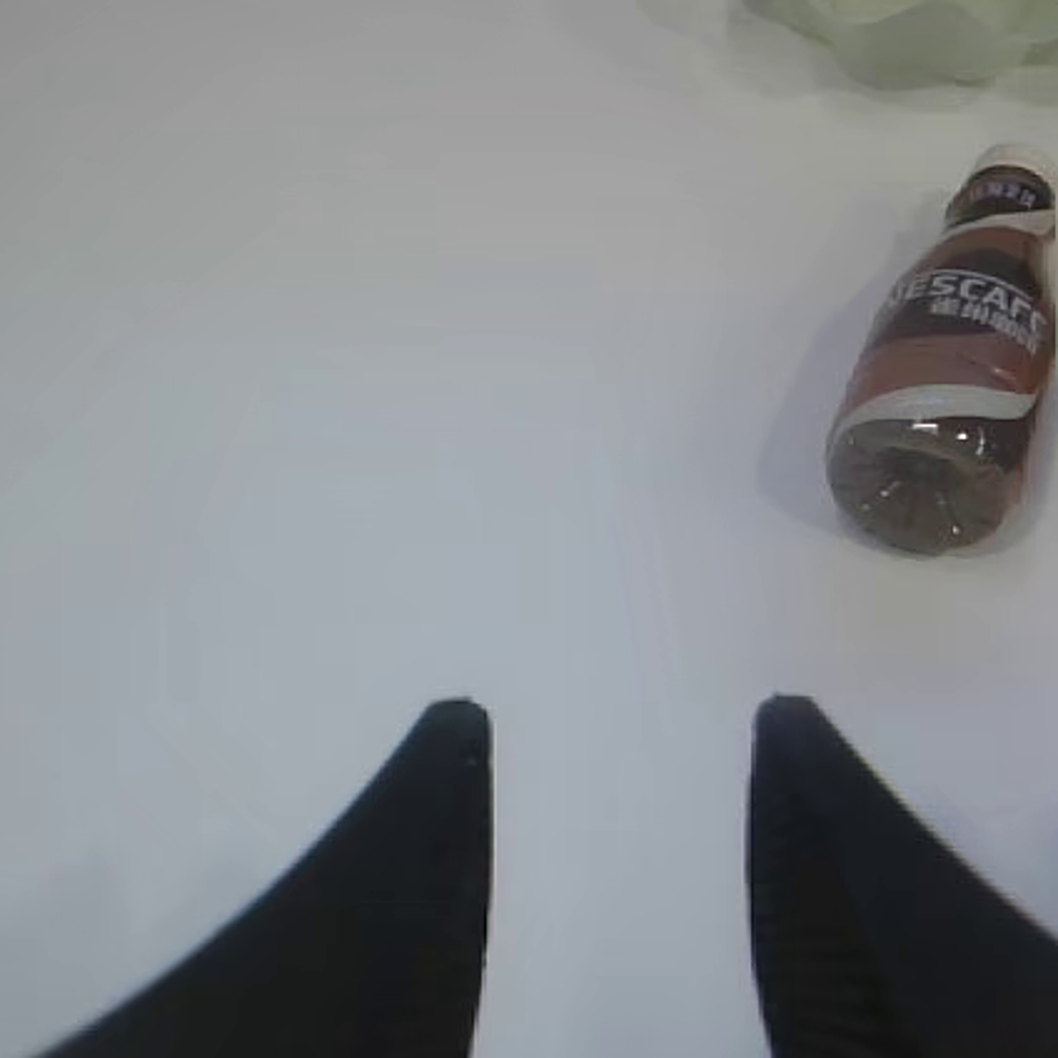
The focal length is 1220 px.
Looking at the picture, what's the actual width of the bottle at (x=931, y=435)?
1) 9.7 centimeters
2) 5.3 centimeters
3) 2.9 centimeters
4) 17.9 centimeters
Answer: 2) 5.3 centimeters
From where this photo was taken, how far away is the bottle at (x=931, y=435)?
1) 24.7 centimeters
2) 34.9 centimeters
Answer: 2) 34.9 centimeters
